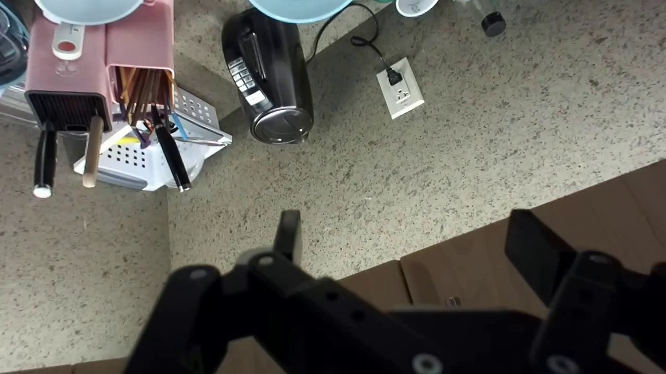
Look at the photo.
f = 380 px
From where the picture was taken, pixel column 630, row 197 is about 0.28m away.
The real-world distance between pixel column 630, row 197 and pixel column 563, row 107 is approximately 0.37m.
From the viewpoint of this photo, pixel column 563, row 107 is 0.59m away.
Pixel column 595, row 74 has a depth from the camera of 0.58m.
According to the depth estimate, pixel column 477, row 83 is 0.68m from the camera.
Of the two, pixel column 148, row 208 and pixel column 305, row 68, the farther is pixel column 148, row 208.
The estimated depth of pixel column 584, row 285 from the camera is 0.10m.
